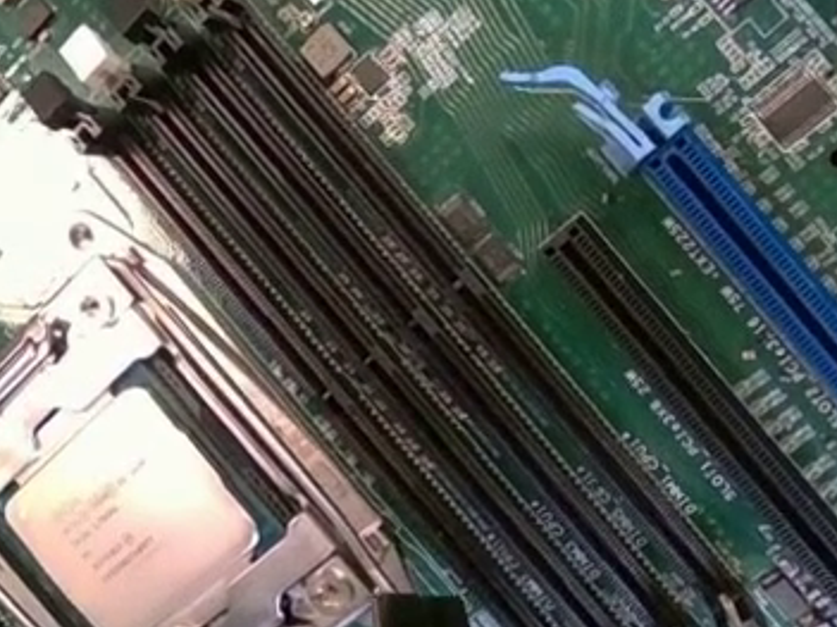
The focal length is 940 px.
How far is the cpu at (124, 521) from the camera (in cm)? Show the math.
Actual size ≈ 3.9 cm
Endpoints: (61, 449), (194, 602)
Size in pixels = √((194 - 61)² + (602 - 449)²) = 203 px
Distance = focal length × actual size / size in pixels = 940 × 3.9 / 203 = 18.1 cm
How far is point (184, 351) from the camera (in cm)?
17.3
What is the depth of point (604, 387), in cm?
16.0
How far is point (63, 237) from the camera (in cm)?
17.9
